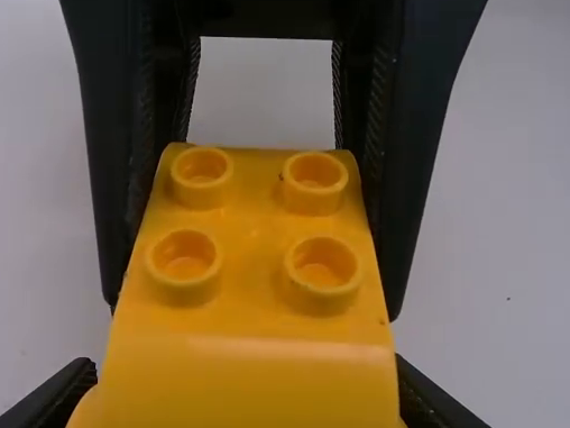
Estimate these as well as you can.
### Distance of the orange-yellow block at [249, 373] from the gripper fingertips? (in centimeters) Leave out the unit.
5.0

